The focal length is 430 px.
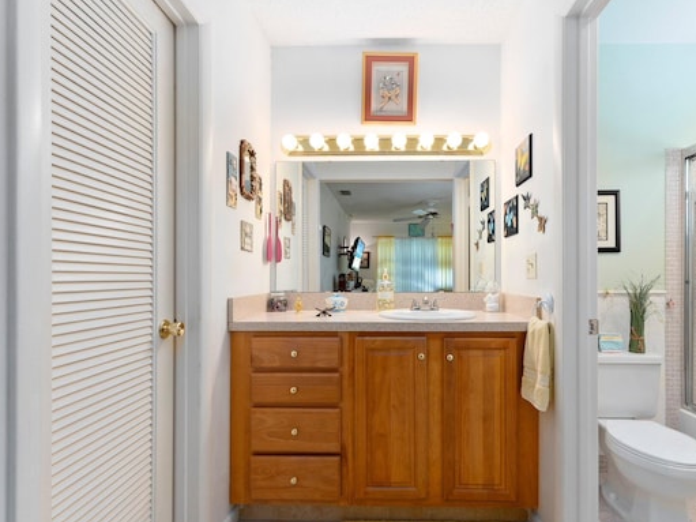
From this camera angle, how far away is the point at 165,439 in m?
1.58

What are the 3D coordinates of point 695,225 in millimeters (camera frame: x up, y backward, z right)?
(210, -2419, 2066)

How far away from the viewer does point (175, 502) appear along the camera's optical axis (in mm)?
1624

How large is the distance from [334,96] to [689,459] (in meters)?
2.49

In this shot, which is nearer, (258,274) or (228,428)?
(228,428)

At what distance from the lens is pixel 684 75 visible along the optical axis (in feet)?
7.87

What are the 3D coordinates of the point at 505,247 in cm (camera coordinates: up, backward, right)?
(8, -235, 89)

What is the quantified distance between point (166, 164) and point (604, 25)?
2339 millimetres

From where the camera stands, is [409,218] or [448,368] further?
[409,218]

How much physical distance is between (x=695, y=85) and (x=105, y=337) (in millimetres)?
3186

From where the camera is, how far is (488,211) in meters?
2.48

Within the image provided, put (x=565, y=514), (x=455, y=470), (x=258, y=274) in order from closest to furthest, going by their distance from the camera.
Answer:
1. (x=565, y=514)
2. (x=455, y=470)
3. (x=258, y=274)

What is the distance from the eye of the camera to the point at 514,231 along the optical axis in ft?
7.15

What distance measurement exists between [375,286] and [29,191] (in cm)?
188

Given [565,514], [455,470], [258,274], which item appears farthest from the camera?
[258,274]

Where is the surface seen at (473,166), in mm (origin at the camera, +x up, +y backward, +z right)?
(560, -2529, 753)

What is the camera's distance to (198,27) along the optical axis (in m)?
1.66

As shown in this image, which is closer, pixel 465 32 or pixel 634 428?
pixel 634 428

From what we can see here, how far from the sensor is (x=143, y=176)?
146cm

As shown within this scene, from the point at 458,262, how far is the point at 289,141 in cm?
123

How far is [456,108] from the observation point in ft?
8.28

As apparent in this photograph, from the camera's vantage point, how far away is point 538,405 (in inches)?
63.4

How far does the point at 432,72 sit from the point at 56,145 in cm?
206
